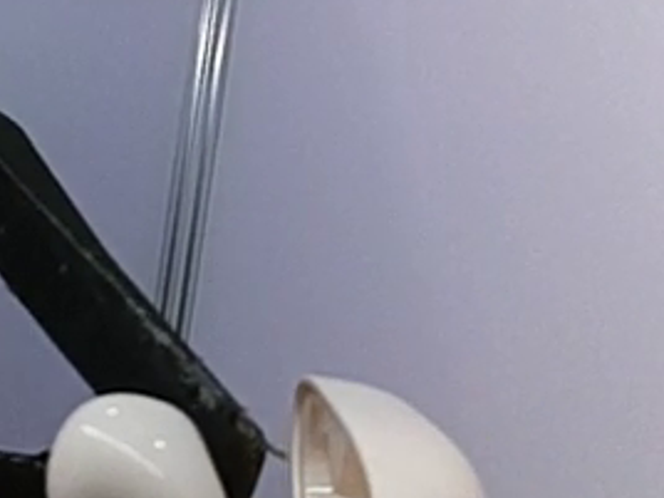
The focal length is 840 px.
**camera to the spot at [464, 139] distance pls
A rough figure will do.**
72 cm.

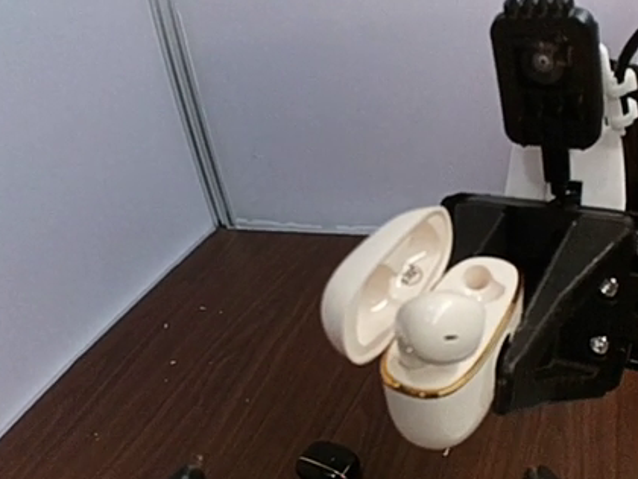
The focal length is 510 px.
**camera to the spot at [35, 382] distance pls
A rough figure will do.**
63 cm.

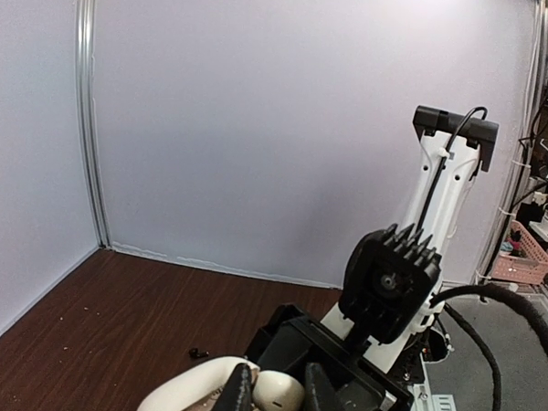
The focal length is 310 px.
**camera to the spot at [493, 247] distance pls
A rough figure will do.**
59 cm.

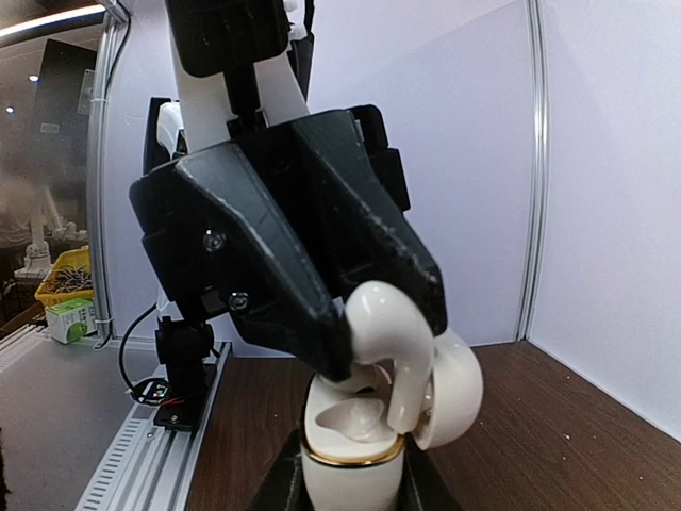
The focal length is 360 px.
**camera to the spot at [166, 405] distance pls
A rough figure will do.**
47 cm.

